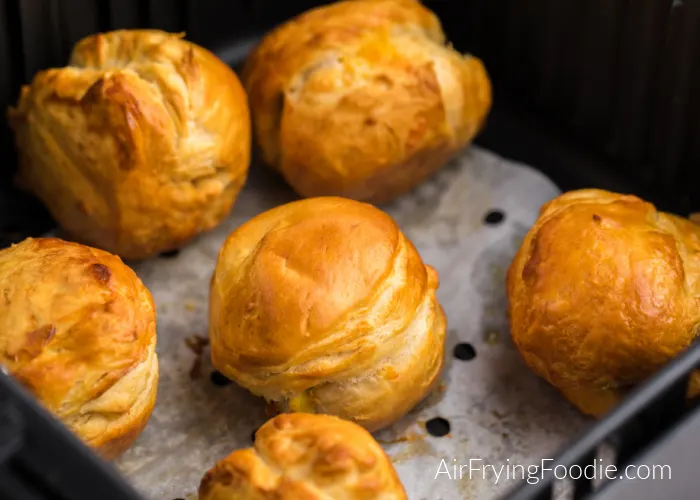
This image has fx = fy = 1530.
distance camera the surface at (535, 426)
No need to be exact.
approximately 41 centimeters

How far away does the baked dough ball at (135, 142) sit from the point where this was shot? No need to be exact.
approximately 42 centimeters

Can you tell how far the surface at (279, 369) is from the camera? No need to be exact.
approximately 39 centimeters

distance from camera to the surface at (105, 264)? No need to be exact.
approximately 39 centimeters

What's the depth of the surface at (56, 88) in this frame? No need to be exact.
approximately 43 centimeters

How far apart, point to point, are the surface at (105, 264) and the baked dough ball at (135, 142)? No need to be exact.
approximately 4 centimeters

